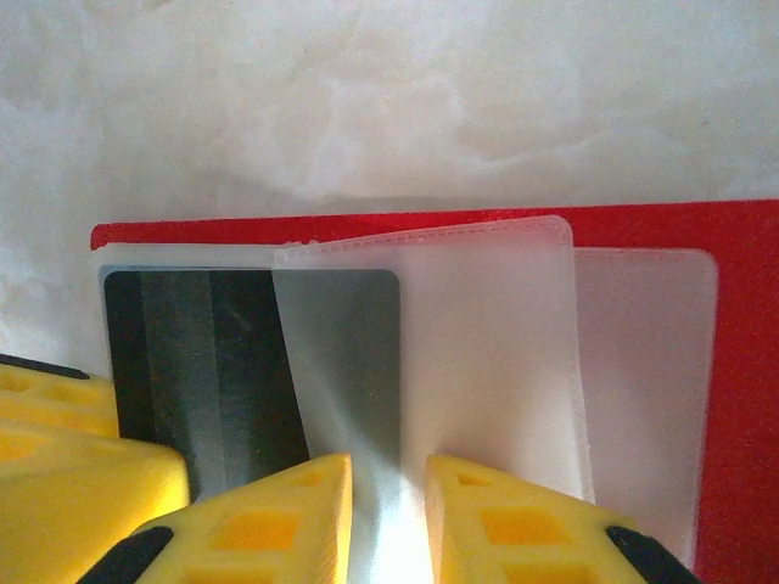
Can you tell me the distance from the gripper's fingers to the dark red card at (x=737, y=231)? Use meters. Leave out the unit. 0.071
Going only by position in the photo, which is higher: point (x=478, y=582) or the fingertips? the fingertips
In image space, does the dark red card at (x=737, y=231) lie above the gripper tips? yes
